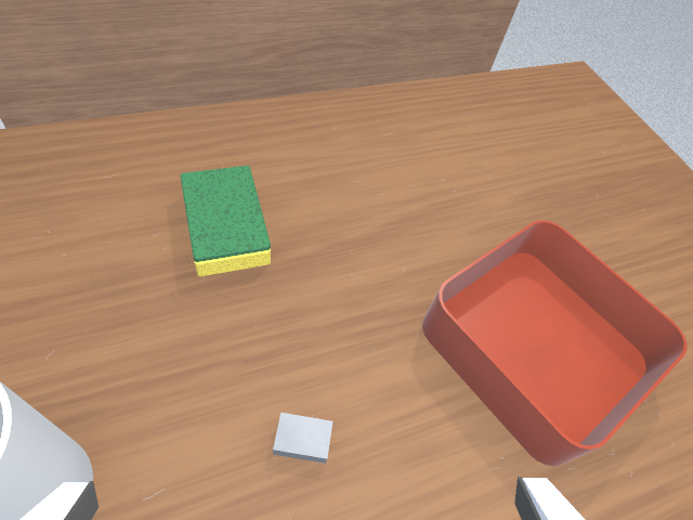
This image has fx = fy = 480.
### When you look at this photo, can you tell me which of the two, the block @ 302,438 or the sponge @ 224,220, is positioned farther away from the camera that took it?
the sponge

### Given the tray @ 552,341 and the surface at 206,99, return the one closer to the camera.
the tray @ 552,341

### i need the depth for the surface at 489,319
around 38.1 cm

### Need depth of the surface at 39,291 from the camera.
around 34.8 cm

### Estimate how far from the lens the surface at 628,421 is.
around 34.9 cm

